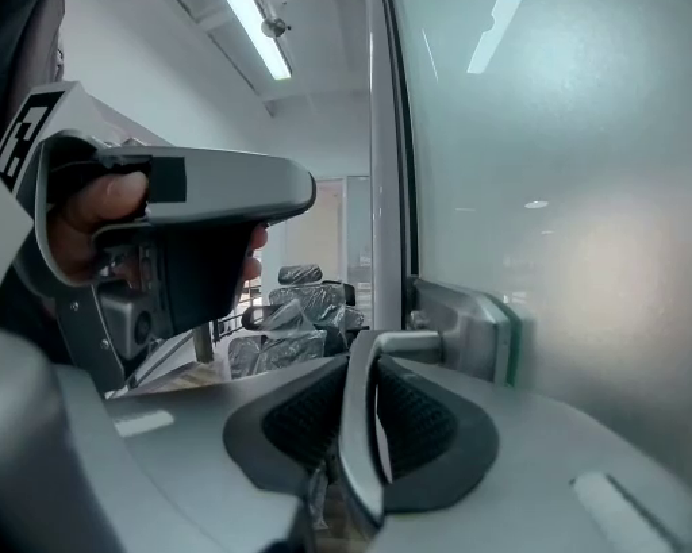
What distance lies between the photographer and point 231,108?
227.3cm

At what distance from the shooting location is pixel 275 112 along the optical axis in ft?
9.808

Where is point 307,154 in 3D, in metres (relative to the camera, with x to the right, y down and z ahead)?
(-0.678, -1.999, 3.053)

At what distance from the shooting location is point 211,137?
7.064ft

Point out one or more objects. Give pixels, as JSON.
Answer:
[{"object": "handle plate", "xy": [462, 322]}]

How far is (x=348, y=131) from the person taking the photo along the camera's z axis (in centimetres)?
290.1

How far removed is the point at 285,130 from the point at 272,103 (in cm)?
63.5

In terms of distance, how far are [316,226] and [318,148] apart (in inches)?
52.13

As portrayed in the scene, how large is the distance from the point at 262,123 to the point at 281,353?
380.5 centimetres

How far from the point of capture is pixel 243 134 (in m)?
2.669

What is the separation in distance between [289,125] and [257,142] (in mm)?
642

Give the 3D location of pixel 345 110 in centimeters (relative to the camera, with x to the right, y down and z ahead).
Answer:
(-7.5, -278.6, 282.3)

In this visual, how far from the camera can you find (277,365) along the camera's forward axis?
1.003 meters

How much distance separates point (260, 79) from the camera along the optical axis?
2.226 meters

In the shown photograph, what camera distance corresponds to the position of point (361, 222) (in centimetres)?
312.4
